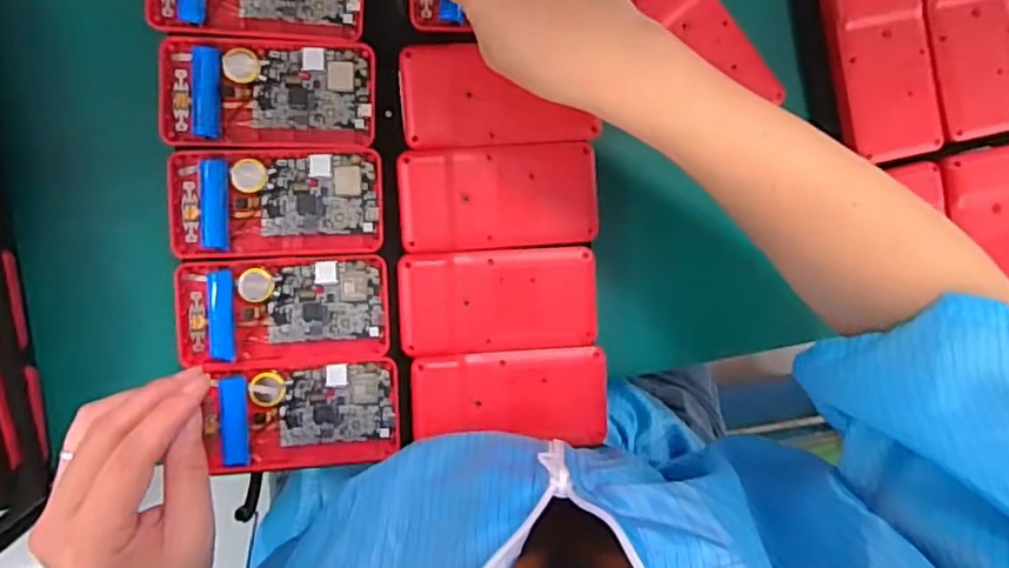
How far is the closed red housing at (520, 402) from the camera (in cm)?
43.5
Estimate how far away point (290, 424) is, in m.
0.42
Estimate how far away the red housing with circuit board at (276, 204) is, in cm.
41.7
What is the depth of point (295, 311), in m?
0.41
